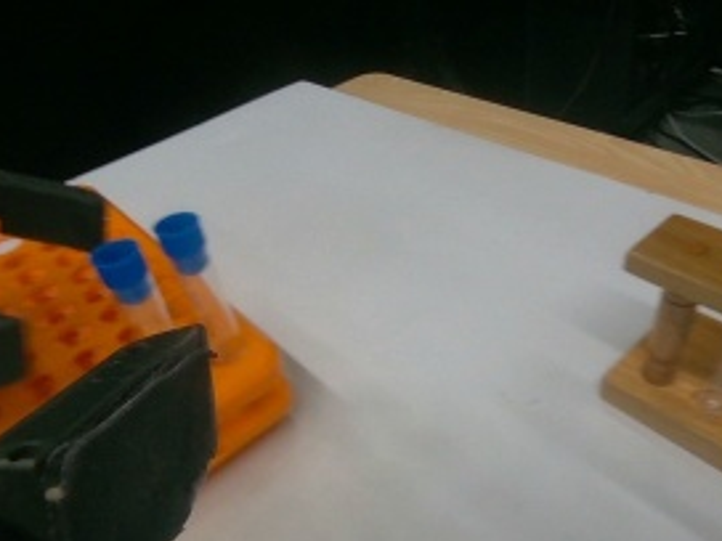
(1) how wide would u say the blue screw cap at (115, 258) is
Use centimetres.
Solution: I'd estimate 1.4 centimeters.
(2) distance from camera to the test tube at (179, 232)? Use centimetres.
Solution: That's 20.4 centimeters.
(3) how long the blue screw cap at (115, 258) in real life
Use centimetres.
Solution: Looks like 2.2 centimeters.
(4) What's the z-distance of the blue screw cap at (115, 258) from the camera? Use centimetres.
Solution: Close to 19.2 centimeters.
